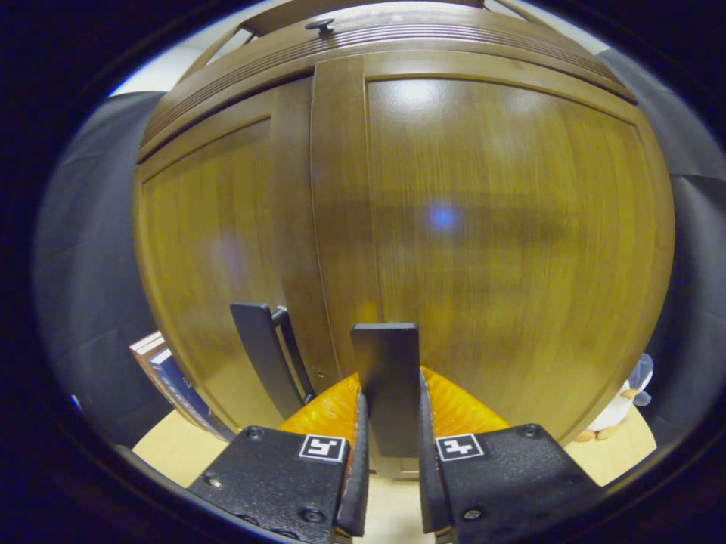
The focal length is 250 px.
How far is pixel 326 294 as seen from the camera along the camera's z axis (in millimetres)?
139

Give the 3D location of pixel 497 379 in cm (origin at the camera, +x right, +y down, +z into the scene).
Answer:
(9.4, 8.8, 13.8)

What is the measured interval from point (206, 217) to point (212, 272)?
4.9 cm

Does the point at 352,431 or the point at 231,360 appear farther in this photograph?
the point at 231,360

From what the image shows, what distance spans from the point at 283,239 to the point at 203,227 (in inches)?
3.44

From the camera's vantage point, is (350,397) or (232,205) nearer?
(350,397)

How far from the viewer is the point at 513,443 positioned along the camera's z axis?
0.047 meters

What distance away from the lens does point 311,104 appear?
0.355 ft

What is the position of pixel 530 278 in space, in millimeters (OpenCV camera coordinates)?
(93, 4, 113)

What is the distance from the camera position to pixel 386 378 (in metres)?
0.107

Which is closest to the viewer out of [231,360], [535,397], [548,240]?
[548,240]

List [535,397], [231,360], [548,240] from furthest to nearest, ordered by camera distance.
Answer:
[231,360] > [535,397] > [548,240]

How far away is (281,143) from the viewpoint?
119 mm

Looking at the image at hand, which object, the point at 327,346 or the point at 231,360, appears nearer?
the point at 327,346

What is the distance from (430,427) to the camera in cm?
7.3

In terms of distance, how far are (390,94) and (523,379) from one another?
231 mm

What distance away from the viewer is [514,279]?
4.54 inches

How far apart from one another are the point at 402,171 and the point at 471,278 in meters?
0.073

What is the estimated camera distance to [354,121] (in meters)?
0.107

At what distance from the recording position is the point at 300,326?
0.148m

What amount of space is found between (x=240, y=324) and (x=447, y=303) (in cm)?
11.9

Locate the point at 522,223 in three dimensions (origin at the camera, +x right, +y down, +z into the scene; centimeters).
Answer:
(8.3, -3.0, 10.6)

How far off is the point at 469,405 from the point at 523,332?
71 mm
